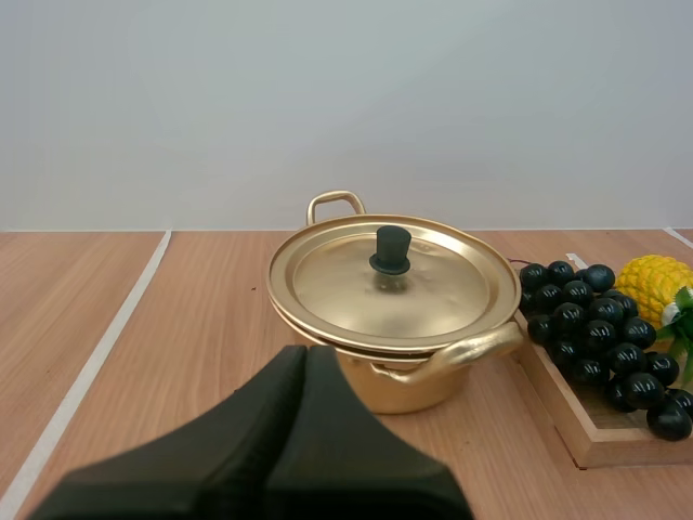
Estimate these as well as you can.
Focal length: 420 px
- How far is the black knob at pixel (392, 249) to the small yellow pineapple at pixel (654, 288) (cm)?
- 20.8 cm.
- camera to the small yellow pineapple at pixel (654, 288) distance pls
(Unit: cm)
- 31.5 cm.
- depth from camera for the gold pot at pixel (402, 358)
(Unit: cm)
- 22.0 cm.
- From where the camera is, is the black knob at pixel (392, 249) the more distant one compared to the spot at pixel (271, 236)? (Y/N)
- N.
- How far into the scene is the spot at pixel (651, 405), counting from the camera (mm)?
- 235 mm.
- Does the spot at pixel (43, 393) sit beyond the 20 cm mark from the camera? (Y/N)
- Y.
